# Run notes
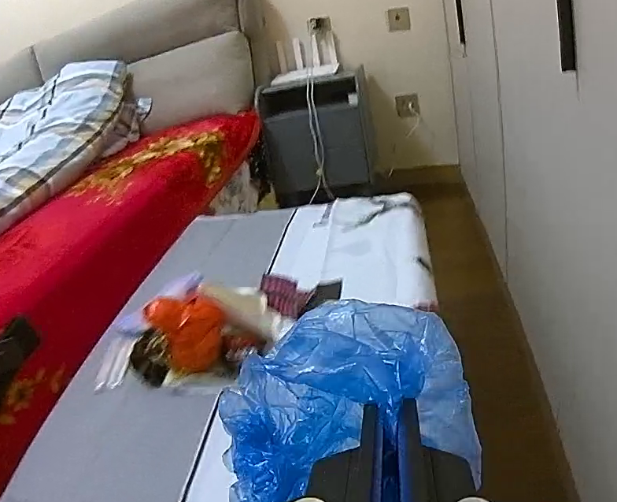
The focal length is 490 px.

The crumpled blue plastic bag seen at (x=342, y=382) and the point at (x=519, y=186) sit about 0.799 m from each other.
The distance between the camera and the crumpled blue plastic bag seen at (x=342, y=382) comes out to 0.126 m.
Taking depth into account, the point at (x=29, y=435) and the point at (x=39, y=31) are 1.983 m apart.
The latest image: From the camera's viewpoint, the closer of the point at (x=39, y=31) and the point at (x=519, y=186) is the point at (x=519, y=186).
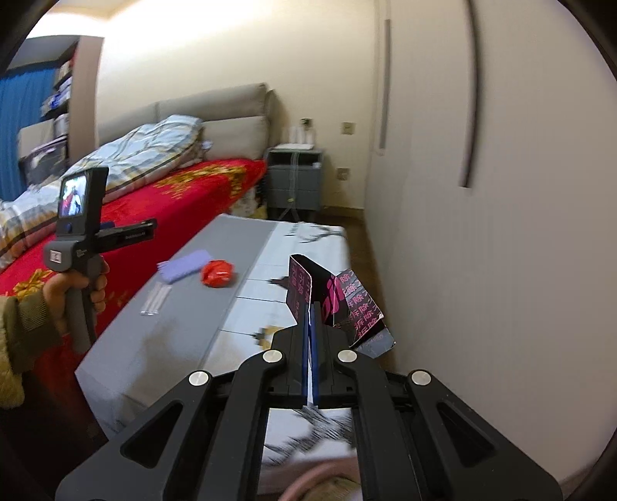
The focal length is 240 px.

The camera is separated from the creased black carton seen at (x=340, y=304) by 0.139 m.
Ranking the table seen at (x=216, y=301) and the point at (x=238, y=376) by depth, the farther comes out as the table seen at (x=216, y=301).
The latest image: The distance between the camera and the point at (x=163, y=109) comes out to 1.268 m.
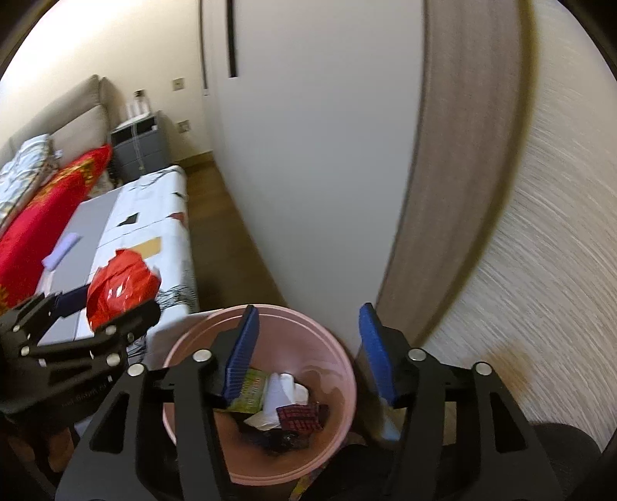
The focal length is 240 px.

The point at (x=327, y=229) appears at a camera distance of 0.254 m.
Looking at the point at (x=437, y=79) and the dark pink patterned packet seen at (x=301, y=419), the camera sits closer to the point at (x=437, y=79).
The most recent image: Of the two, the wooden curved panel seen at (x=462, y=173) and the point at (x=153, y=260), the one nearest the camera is the wooden curved panel seen at (x=462, y=173).
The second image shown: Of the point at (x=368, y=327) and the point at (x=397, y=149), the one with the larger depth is the point at (x=397, y=149).
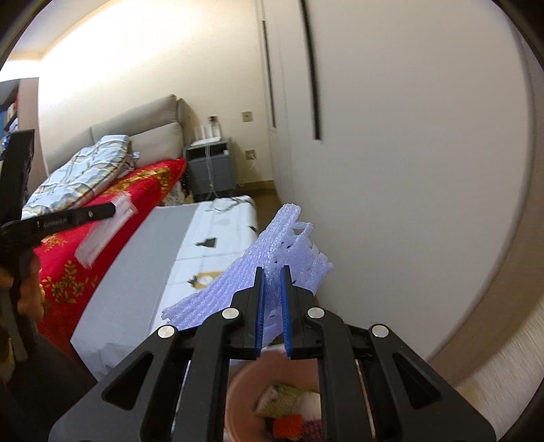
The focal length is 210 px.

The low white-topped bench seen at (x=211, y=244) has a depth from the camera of 0.587 m.
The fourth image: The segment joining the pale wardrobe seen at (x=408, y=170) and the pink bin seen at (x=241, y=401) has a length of 0.442 m.
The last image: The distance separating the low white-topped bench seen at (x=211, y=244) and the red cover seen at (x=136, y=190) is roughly 0.556 m.
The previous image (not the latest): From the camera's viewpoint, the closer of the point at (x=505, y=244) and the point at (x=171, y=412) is the point at (x=505, y=244).
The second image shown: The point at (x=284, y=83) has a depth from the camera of 1.356 m.
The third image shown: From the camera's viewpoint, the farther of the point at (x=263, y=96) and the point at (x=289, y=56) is the point at (x=263, y=96).
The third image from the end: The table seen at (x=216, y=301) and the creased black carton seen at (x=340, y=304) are 0.384 m apart.
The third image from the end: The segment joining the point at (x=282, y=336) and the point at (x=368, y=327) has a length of 0.052 m.
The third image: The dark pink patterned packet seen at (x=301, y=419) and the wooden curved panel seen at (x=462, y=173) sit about 0.406 m from each other.
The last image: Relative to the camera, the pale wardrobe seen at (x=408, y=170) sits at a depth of 0.193 m.
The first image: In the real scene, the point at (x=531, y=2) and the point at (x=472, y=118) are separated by 0.773 m, point to point.
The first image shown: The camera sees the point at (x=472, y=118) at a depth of 1.301 m.
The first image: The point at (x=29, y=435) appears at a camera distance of 0.491 m.
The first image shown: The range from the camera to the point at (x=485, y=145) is 1.144 m.
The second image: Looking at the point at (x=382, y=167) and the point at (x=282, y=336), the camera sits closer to the point at (x=282, y=336).
